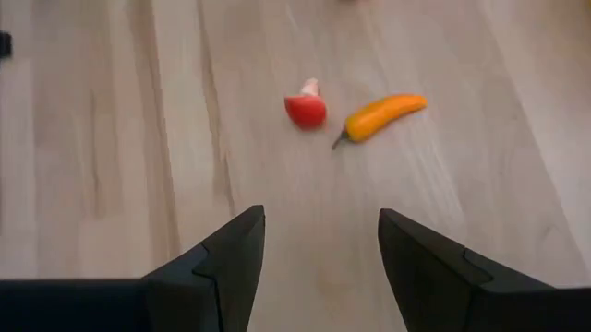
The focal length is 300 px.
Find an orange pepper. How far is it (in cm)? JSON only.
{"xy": [380, 116], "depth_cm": 17.8}
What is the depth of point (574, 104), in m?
0.161
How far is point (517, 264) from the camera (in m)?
0.156
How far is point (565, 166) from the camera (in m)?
0.157
